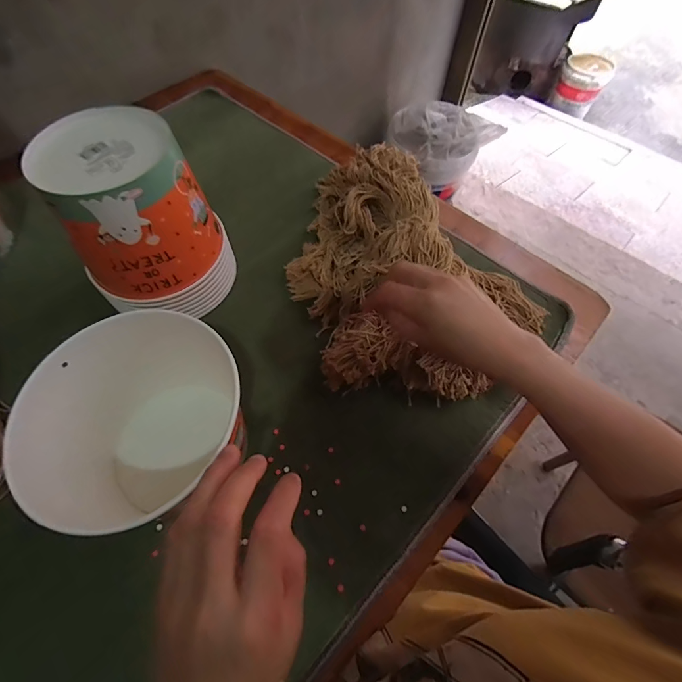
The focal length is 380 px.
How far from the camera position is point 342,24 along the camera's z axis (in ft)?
3.036

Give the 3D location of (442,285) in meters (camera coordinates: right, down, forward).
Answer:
(0.085, -0.047, 0.317)

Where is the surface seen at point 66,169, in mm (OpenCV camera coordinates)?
(-248, -155, 322)

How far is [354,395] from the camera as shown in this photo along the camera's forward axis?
16.45 inches

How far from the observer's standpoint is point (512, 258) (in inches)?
21.13

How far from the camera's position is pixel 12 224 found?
1.643 ft

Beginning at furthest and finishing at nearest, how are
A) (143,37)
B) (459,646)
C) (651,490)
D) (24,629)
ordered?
1. (143,37)
2. (24,629)
3. (651,490)
4. (459,646)

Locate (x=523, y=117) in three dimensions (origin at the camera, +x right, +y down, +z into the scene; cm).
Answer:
(110.9, -136.3, 226.5)

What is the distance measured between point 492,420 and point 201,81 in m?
0.784

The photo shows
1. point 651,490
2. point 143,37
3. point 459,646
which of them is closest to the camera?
point 459,646

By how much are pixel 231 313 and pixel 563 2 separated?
2.393 m

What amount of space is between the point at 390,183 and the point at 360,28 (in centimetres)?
83.9

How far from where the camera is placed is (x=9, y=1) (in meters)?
0.495

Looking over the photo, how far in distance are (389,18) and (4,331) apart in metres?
1.193

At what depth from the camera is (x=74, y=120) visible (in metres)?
0.348

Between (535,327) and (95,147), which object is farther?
(535,327)

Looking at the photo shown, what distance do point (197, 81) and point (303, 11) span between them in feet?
1.140

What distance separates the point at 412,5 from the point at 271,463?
129.1 cm

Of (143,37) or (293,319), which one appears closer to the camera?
(293,319)

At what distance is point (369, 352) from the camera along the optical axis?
1.340 ft

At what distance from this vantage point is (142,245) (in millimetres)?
351

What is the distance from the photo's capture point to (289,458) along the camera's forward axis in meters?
0.391

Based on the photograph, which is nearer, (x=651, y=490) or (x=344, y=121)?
(x=651, y=490)
